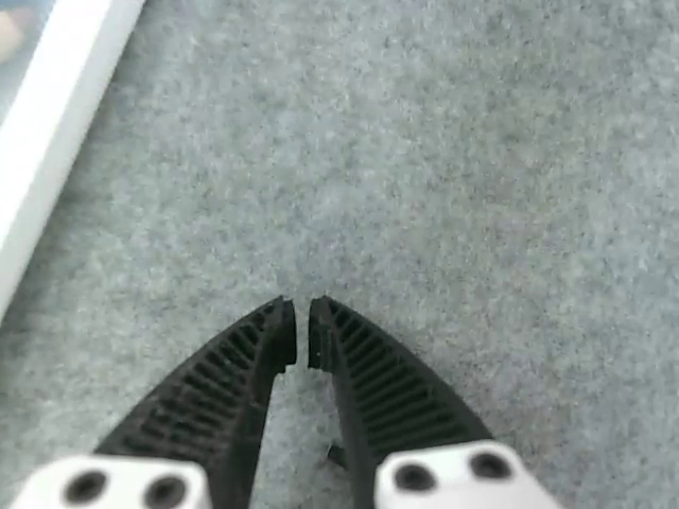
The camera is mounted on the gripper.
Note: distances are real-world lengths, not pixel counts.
The direct distance between the spot at column 37, row 33 and the spot at column 51, row 372 works out to 9.3 centimetres.
Taking depth into account, the spot at column 495, row 357 and the spot at column 174, row 424 are 9.4 centimetres apart.
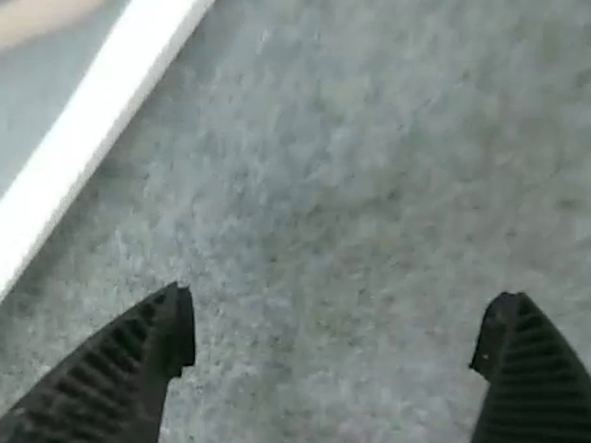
The direct distance between the spot at column 306, row 144 and the spot at column 475, row 177 works out to 4.8 centimetres.
Taking depth into account, the spot at column 12, row 221 and the spot at column 572, row 212 are 15.2 centimetres apart.
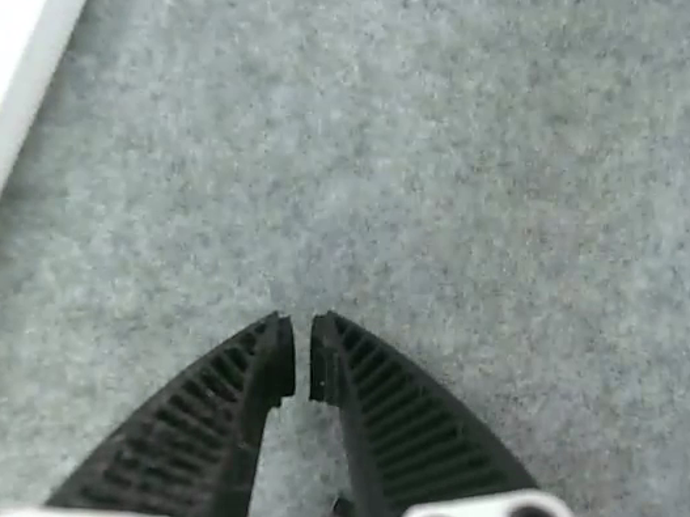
The direct distance between the spot at column 468, row 72 and the spot at column 152, row 72 works out to 7.4 centimetres.
Taking depth into account, the spot at column 334, row 322 and the spot at column 635, row 92 are 9.5 centimetres apart.
